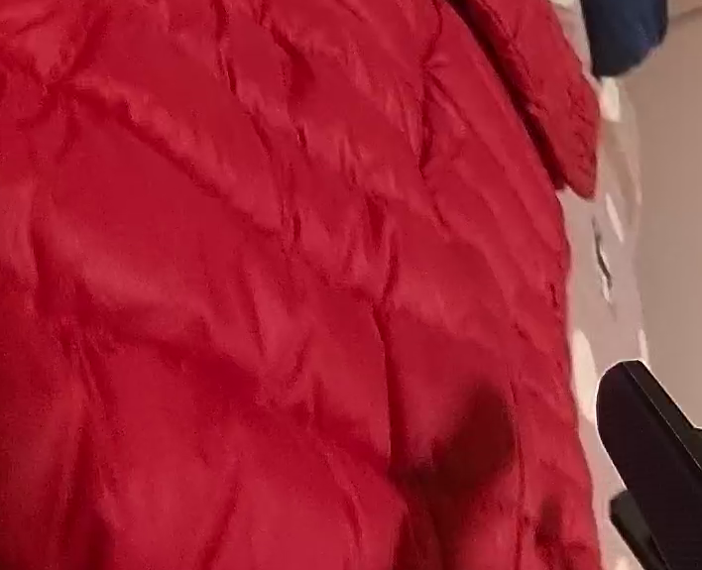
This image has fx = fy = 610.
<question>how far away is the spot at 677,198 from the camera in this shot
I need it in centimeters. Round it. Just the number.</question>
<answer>123</answer>
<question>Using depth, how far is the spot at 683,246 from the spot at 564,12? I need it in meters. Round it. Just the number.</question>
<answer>0.78</answer>
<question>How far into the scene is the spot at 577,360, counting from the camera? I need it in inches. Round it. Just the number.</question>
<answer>16</answer>
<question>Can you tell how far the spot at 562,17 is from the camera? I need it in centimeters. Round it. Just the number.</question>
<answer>61</answer>
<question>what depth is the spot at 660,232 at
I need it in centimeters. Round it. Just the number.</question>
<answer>123</answer>
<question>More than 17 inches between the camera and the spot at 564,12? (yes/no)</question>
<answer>Yes</answer>
